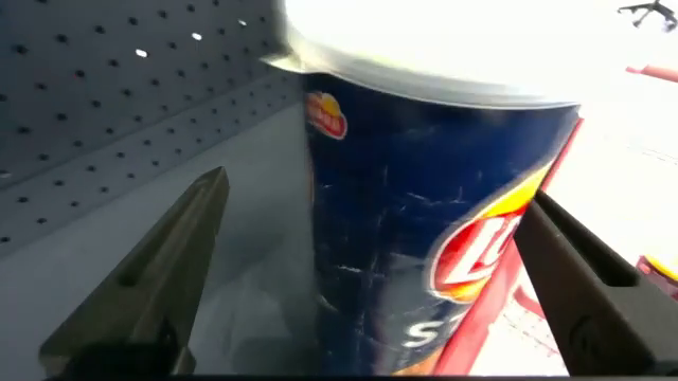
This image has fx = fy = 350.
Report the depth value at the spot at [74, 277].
Around 25.2 cm

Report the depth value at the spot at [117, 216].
Around 29.7 cm

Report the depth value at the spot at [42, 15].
Around 22.4 cm

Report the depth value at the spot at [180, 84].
Around 31.5 cm

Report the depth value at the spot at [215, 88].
Around 34.5 cm

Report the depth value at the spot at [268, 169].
Around 34.5 cm

